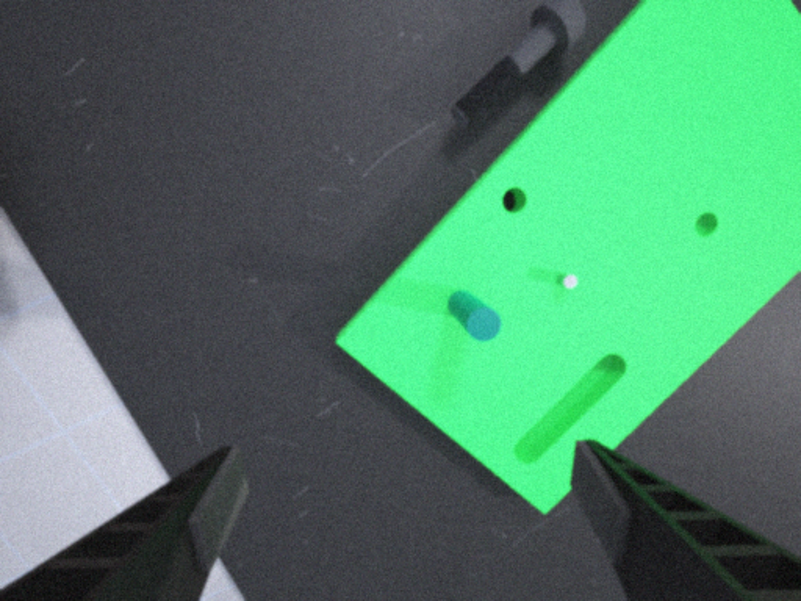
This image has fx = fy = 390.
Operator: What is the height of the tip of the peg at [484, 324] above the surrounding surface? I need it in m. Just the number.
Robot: 0.033
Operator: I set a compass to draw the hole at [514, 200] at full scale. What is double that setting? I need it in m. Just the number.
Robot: 0.010
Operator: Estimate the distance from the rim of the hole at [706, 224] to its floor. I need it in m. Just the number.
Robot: 0.005
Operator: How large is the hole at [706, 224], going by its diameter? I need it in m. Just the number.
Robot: 0.010
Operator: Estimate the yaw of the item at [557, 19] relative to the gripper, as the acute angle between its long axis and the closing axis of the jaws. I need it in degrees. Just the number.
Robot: 41
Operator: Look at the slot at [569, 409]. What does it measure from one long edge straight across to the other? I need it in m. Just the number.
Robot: 0.014
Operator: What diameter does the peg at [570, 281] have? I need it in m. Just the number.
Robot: 0.005
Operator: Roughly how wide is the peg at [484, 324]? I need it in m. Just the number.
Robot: 0.012
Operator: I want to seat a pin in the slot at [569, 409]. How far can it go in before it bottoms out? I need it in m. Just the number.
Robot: 0.009
